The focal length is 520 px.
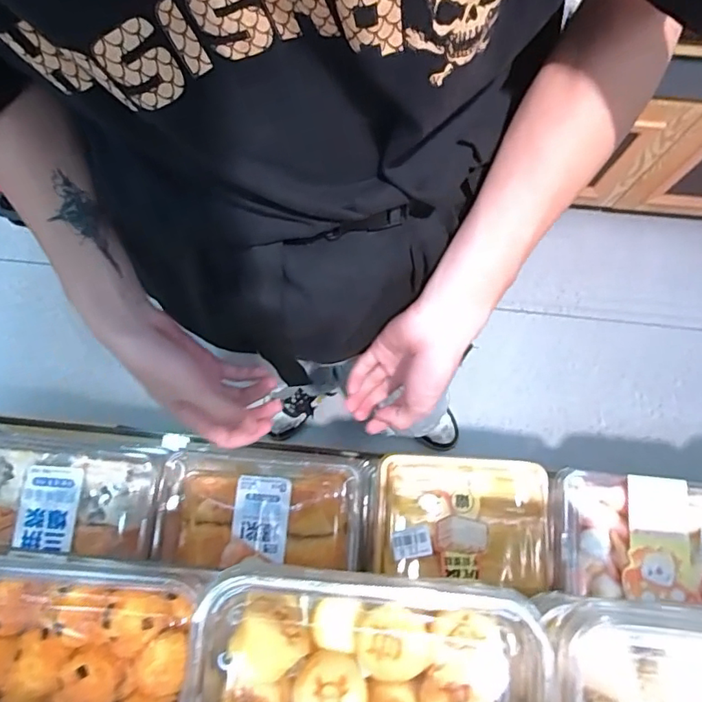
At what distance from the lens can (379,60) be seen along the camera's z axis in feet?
0.726

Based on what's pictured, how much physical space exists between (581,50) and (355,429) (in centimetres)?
99.8

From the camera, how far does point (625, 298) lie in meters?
1.313

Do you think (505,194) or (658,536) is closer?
(505,194)

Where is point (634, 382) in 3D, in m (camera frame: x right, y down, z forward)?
(0.686, 0.076, 1.250)

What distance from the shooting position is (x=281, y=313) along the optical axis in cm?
39.0

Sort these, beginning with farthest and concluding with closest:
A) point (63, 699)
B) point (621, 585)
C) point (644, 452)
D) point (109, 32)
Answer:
1. point (644, 452)
2. point (621, 585)
3. point (63, 699)
4. point (109, 32)

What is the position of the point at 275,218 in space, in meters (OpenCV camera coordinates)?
(-0.048, -0.084, 0.328)

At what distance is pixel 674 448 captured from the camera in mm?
1196

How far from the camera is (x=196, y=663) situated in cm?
23.5

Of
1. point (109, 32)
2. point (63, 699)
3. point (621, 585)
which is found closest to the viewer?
point (109, 32)

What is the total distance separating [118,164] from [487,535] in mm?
472

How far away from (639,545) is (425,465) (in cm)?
22.6

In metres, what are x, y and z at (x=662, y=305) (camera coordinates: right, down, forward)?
(0.785, -0.115, 1.303)

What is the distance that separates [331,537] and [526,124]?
0.427 m

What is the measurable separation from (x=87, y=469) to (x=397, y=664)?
1.391 ft

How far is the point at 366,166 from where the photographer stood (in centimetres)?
31.1

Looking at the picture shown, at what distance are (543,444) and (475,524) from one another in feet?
2.526

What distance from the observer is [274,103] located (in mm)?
261

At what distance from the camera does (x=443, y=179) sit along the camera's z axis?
0.337m

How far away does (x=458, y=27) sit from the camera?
0.207 metres

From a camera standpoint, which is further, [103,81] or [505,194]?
[505,194]
